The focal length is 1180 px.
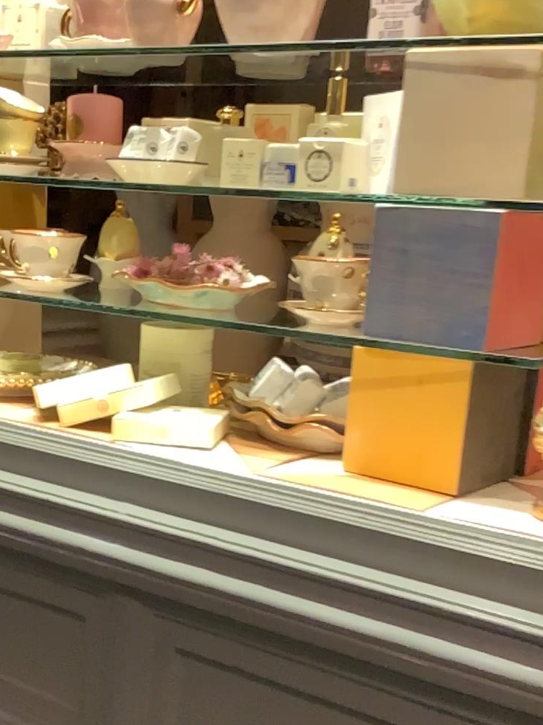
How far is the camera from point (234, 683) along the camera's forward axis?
113cm

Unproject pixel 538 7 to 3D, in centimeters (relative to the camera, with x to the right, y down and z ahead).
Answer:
(26, -35, 124)

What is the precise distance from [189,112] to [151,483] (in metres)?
0.63

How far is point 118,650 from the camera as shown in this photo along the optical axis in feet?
3.92

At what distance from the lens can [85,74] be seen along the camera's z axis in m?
1.69

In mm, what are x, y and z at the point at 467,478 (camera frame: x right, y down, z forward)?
(205, 122, 1253)

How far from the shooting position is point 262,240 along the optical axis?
212cm

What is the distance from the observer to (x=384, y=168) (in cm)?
140

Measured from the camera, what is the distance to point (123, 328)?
2.13m

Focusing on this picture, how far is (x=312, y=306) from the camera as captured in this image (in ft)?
6.23

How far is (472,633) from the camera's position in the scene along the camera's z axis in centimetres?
98

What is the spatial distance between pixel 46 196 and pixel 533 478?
0.94m

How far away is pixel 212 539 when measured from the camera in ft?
3.70

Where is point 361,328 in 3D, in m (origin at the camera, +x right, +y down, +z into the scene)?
(0.10, -0.04, 1.32)
